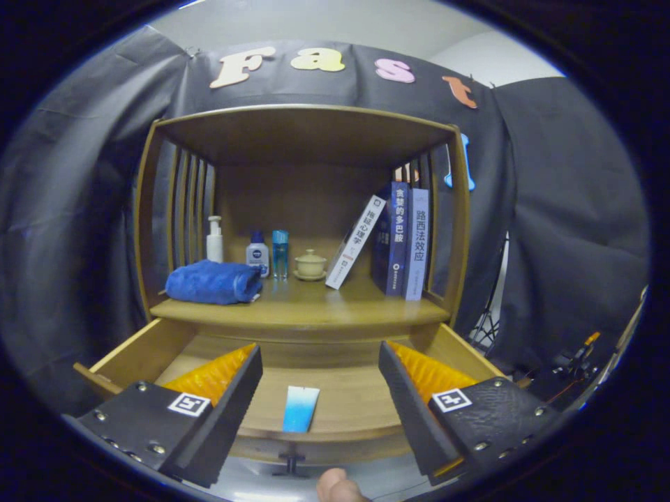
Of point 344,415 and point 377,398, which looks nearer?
point 344,415

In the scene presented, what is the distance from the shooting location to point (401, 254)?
0.456 meters

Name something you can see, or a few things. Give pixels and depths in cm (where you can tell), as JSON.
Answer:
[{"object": "clear blue bottle", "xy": [279, 254]}, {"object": "countertop", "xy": [317, 307], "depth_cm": 38.9}, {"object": "small lidded cup", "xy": [310, 265], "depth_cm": 56.7}, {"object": "blue-and-white tube", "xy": [301, 409]}, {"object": "drawer", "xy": [135, 355]}, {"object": "wooden cabinet", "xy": [303, 209], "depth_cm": 65.6}]

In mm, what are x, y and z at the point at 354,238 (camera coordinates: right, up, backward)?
(44, 31, -499)

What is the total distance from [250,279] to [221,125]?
1.129ft

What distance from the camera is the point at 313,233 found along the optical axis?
0.668 metres

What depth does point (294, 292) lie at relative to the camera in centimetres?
47.3

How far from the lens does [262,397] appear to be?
0.877 feet

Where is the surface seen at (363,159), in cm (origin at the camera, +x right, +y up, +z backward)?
(8.1, 28.5, -57.1)

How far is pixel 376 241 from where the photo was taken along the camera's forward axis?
0.578 meters

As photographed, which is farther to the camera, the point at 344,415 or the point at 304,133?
the point at 304,133

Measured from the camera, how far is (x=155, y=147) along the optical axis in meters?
0.275

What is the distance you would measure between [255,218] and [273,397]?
0.540m

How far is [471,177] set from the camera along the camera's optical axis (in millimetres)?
791

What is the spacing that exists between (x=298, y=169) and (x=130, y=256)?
669 mm

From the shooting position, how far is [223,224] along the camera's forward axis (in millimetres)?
629

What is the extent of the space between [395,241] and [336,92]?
745mm

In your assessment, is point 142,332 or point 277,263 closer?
point 142,332
